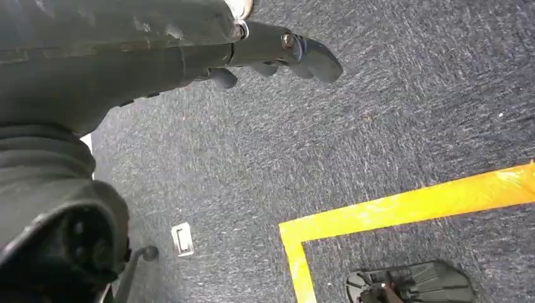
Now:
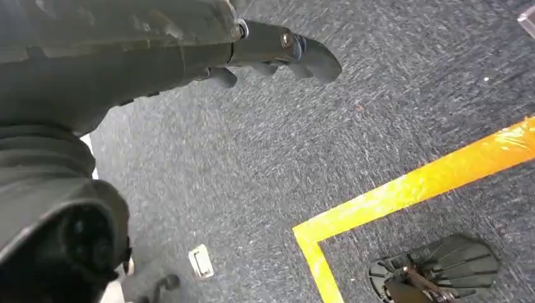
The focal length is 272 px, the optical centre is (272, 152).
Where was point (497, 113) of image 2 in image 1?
[504, 151]
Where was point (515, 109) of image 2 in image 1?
[522, 151]
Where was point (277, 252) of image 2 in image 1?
[260, 244]
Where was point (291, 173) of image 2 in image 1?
[287, 170]
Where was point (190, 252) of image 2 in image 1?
[173, 227]
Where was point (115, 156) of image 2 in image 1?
[111, 118]
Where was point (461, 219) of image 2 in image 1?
[446, 247]
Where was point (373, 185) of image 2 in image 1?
[367, 198]
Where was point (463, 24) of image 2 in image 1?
[489, 55]
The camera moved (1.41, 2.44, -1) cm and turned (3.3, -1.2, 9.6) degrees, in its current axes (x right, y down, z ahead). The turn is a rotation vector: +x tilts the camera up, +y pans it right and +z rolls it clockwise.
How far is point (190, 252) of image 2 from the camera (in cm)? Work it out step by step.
Match in image 1: (173, 227)
Lens distortion: small
Without the rotation = (173, 227) rotated by (-3.3, 1.2, -9.6) degrees = (193, 259)
Parallax in y = 259 - 252 = 7 px, too small to triangulate
Depth ≈ 108.7 cm
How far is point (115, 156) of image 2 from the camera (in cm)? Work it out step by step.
Match in image 1: (111, 118)
Lens distortion: small
Without the rotation = (111, 118) rotated by (-3.3, 1.2, -9.6) degrees = (117, 160)
Parallax in y = 160 - 156 = 4 px, too small to triangulate
Depth ≈ 149.1 cm
